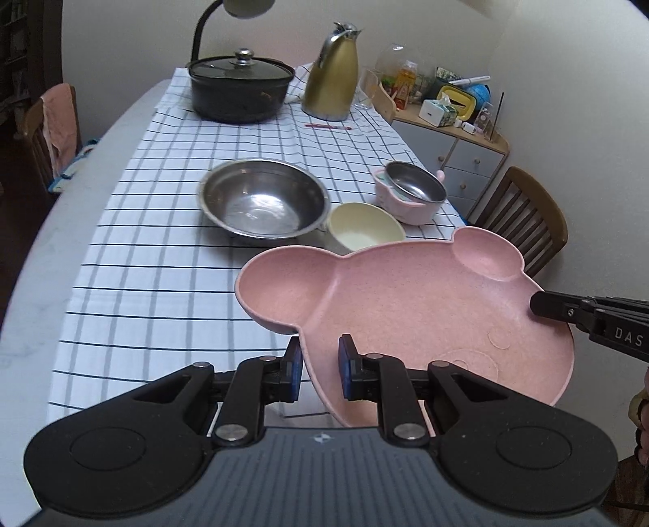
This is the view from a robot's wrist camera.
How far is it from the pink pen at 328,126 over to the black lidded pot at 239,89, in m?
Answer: 0.267
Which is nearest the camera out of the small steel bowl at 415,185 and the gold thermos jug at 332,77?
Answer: small steel bowl
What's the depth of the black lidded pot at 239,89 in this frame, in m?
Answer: 0.568
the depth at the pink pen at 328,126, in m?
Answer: 0.745
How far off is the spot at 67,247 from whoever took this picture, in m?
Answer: 0.331
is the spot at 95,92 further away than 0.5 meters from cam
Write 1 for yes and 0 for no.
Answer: 1
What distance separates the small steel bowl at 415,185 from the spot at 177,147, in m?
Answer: 0.489
